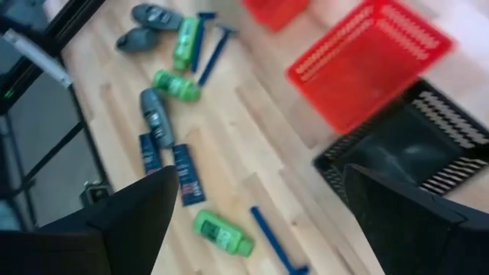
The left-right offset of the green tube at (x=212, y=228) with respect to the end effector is 5.7 cm to the left.
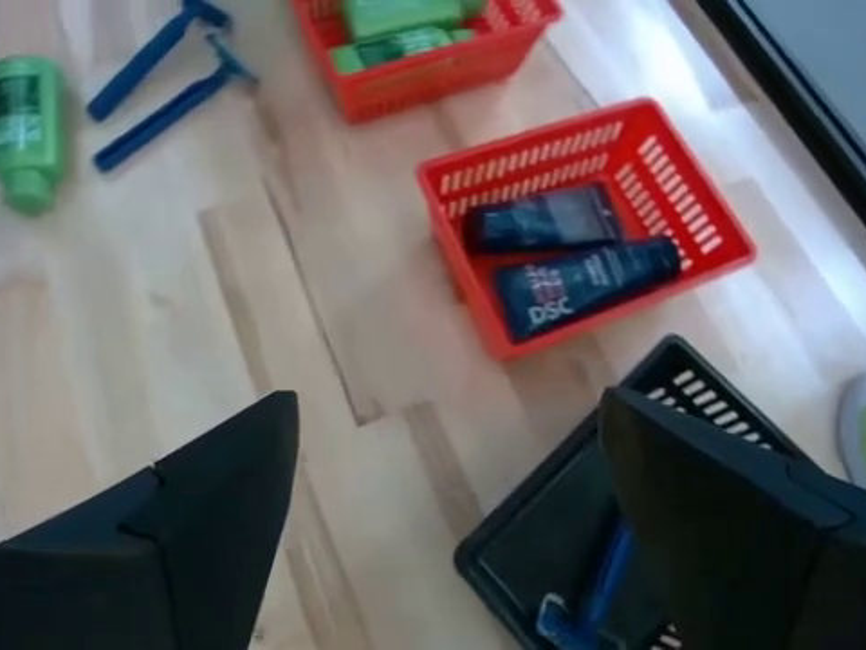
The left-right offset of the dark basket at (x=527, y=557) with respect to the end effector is 4.9 cm to the right.
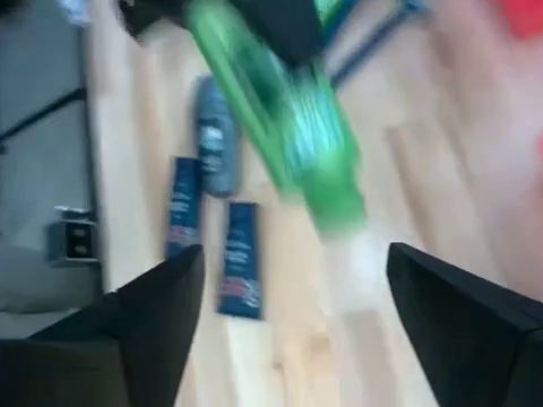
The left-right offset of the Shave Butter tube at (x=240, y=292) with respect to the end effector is 3.6 cm to the left.
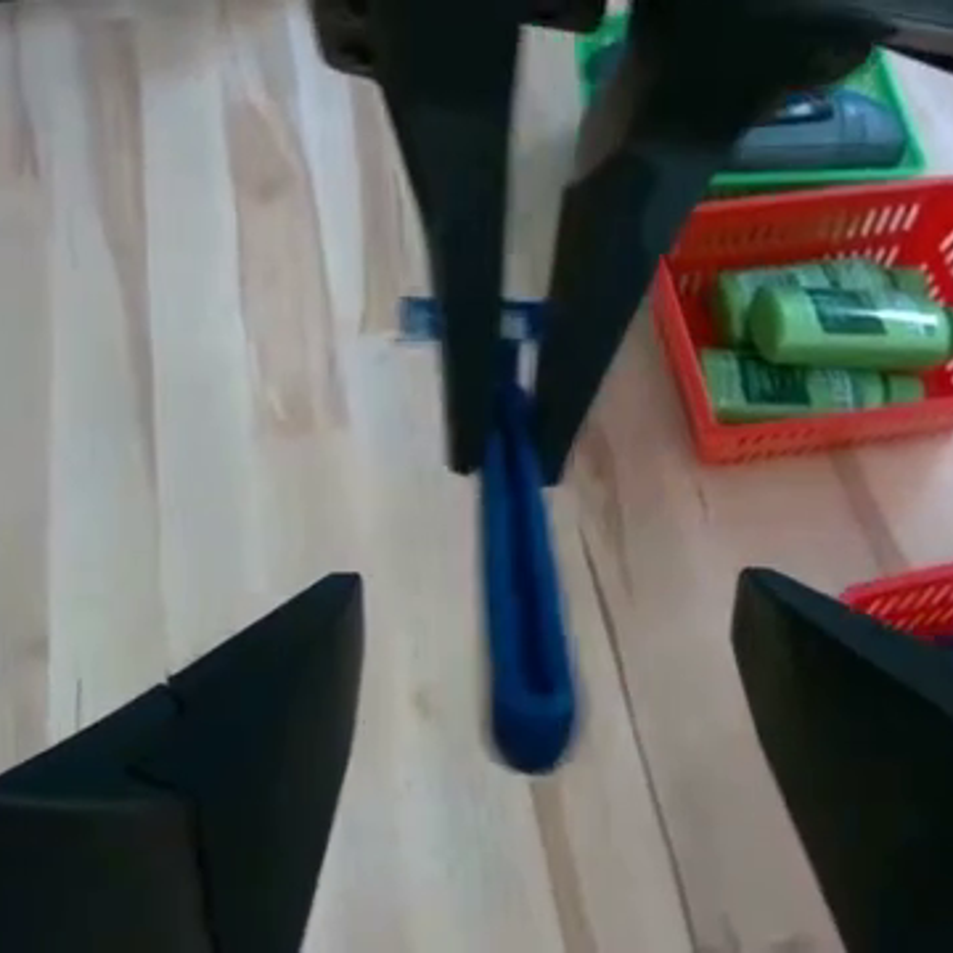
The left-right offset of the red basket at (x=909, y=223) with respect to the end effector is 18.7 cm to the right.
